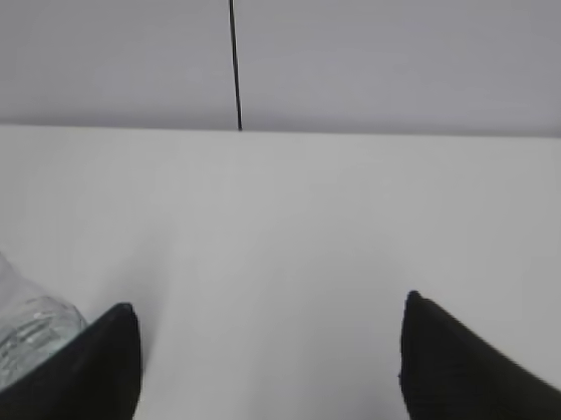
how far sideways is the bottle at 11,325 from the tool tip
left by 123 millimetres
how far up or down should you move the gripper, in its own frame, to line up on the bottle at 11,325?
down by 71 millimetres
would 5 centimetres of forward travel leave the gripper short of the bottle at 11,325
yep
